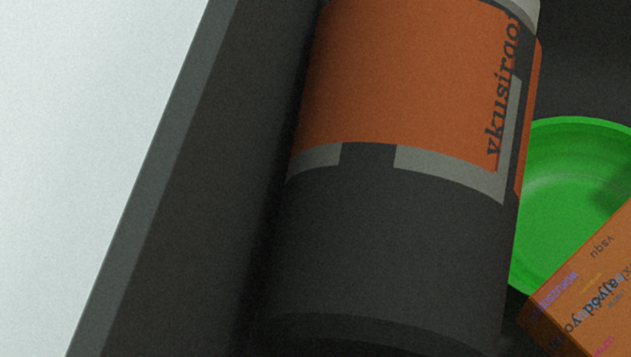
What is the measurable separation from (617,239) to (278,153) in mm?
116

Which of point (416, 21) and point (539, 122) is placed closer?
point (416, 21)

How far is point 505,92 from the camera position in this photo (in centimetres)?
57.3

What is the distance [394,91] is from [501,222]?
0.053 meters

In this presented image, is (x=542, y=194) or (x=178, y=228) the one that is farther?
(x=542, y=194)

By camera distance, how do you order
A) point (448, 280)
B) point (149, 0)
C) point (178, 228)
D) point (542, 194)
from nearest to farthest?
point (178, 228)
point (448, 280)
point (542, 194)
point (149, 0)

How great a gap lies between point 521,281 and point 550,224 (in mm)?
32

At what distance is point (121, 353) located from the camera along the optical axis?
43.6 centimetres

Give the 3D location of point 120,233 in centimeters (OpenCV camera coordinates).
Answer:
(-4.7, 1.3, 43.6)

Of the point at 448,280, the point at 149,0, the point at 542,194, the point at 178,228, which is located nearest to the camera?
the point at 178,228

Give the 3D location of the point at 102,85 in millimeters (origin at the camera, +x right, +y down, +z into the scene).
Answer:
(-81, -35, 690)

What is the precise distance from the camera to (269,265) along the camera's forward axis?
1.882 feet

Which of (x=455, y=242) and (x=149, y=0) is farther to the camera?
(x=149, y=0)

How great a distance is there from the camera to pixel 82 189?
0.659 meters

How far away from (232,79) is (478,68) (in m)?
0.101

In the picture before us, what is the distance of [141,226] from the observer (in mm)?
438

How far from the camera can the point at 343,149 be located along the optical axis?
1.837 ft

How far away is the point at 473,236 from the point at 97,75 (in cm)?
20.1

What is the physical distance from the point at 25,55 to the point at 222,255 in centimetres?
19.5

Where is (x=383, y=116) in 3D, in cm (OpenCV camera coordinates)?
(2.1, -1.9, 55.9)

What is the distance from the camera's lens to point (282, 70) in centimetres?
57.5

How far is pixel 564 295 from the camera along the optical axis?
558 mm

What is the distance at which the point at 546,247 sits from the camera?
2.092ft
